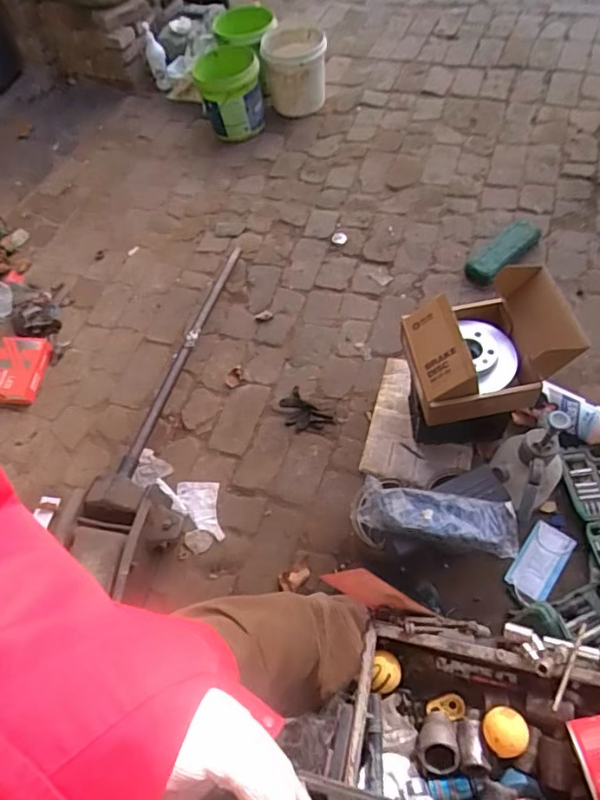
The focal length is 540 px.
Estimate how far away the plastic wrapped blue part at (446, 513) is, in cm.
110.7
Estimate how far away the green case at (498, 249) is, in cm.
167.2
